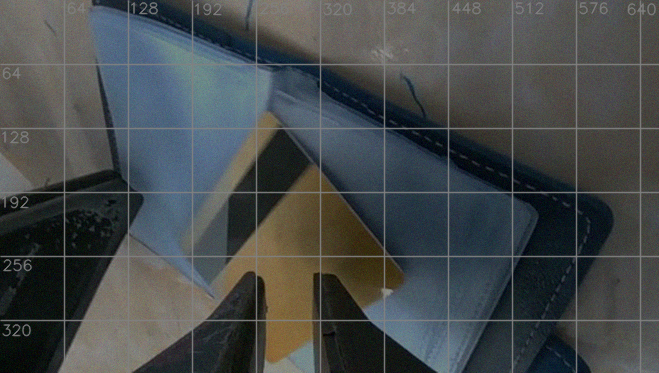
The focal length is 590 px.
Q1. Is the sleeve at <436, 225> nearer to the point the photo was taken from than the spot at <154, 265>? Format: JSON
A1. {"answer": true}

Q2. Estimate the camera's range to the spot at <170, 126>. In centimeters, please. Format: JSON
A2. {"answer_cm": 17.4}

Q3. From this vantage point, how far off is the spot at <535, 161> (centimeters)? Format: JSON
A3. {"answer_cm": 12.7}

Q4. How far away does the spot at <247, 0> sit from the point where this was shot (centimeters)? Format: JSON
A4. {"answer_cm": 15.4}

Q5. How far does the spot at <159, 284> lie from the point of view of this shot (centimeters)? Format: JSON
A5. {"answer_cm": 24.6}

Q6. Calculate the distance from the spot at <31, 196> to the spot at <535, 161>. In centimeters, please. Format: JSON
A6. {"answer_cm": 16.9}

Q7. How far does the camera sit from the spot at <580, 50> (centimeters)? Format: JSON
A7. {"answer_cm": 11.2}

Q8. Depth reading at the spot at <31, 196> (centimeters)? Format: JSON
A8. {"answer_cm": 20.3}

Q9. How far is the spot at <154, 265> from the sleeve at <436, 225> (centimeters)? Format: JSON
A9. {"answer_cm": 14.3}

